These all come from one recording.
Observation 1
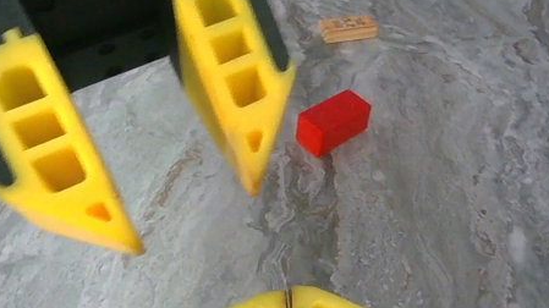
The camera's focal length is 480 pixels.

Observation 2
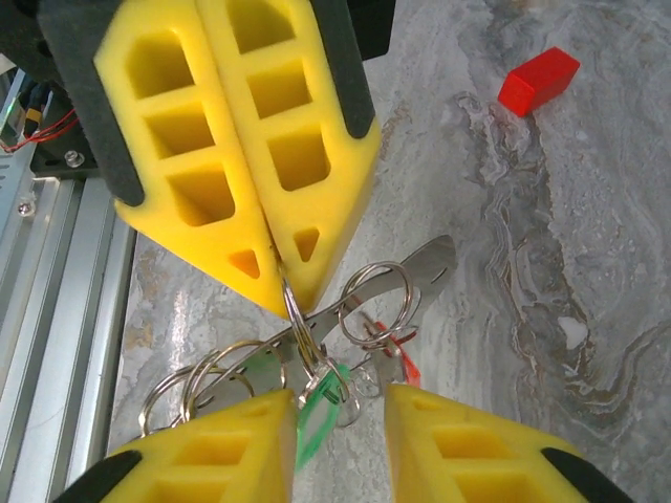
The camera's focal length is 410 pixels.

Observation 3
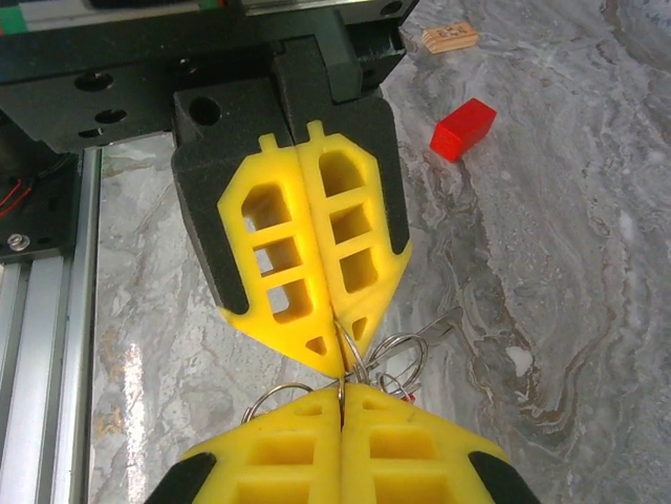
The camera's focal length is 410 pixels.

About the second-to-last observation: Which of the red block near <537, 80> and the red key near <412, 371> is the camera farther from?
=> The red block.
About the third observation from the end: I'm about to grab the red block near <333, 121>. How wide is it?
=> 4.0 cm.
